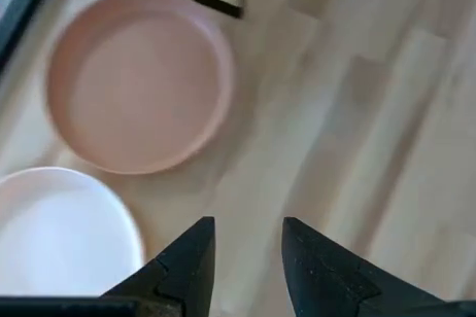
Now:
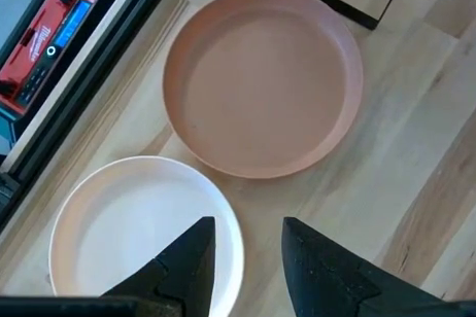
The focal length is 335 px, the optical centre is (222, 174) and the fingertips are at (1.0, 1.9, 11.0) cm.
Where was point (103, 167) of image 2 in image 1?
out of view
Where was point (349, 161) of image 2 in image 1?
[234, 147]
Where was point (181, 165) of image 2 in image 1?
[74, 172]
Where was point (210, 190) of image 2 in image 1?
[106, 194]
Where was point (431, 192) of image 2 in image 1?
[310, 165]
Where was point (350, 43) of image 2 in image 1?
[221, 35]
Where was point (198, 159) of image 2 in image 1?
[89, 164]
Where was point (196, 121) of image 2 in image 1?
[84, 127]
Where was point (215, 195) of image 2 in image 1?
[111, 197]
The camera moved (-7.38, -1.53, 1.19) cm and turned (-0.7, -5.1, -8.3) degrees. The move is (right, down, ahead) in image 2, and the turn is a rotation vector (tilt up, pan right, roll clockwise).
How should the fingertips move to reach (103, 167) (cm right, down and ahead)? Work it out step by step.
In image 1: out of view, so can't triangulate
Depth by eye ≈ 32.5 cm
Right of the camera = (x - centre x) * depth / focal length = (103 - 222) * 32.5 / 335 = -11.5 cm
Down from the camera = (y - centre y) * depth / focal length = (167 - 174) * 32.5 / 335 = -0.7 cm
Offset = (right, down, depth) - fingertips = (-11.5, -0.7, 32.5) - (1.0, 1.9, 11.0) = (-12.5, -2.6, 21.5) cm
Is that point where the fingertips would close? no
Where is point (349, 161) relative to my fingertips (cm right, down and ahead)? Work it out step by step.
In image 1: (234, 147)
Lens distortion: small
Corrected for the turn = (234, 147) rotated by (0.7, 5.1, 8.3) degrees = (268, 147)
Shift in x = 268 - 349 = -81 px
Pixels from centre = 268 - 222 = 46 px
Depth = (focal length * move right - pixels from centre * move ahead) / shift = (335 * (-7.38) - 46 * 1.19) / (-81) = (-2472.3 - 54.74) / (-81) = -2527.04 / (-81) = 31.2 cm
Right of the camera = (x - centre x) * depth / focal length = (349 - 222) * 31.2 / 335 = 11.8 cm
Down from the camera = (y - centre y) * depth / focal length = (161 - 174) * 31.2 / 335 = -1.2 cm
Offset = (right, down, depth) - fingertips = (11.8, -1.2, 31.2) - (1.0, 1.9, 11.0) = (10.8, -3.1, 20.2) cm
Is that point where the fingertips would close? no
